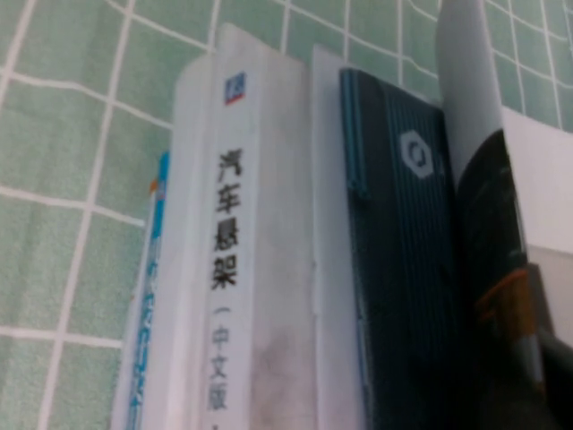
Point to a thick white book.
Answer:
(233, 269)

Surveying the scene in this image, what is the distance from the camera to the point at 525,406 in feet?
0.27

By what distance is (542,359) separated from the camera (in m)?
0.10

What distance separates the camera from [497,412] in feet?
0.27

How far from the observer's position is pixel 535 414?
0.267 ft

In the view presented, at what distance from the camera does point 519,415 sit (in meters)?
0.08

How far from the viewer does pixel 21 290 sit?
0.18m

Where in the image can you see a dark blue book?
[403, 269]
